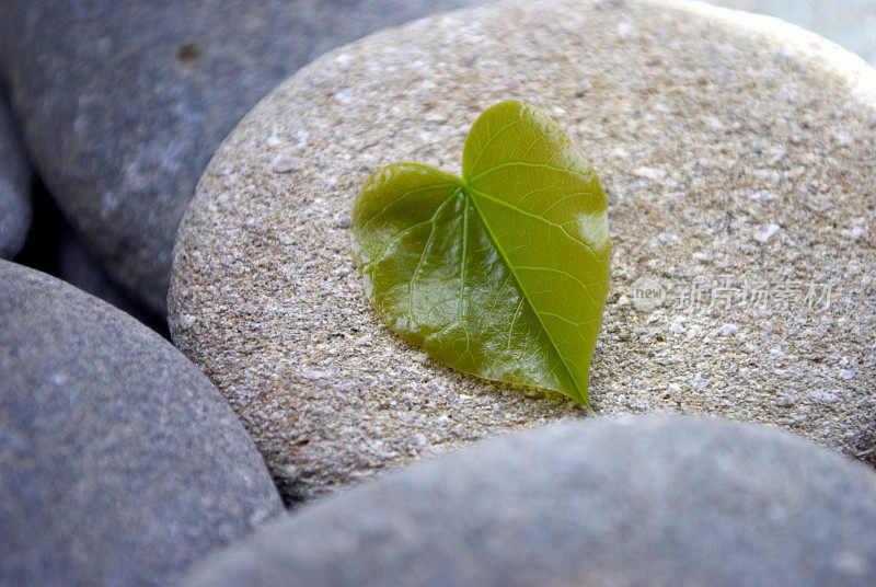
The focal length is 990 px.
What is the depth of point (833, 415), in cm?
16.1
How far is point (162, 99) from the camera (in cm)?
21.4
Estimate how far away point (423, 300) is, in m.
0.161
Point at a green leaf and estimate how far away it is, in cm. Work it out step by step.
Pixel: (493, 253)
Edges: (425, 165), (587, 404)
Apparent size = √((587 - 425)² + (404 - 165)²) = 289 px
Real size ≈ 4.6 cm
Depth = focal length · real size / apparent size = 990 · 4.6 / 289 = 15.8 cm
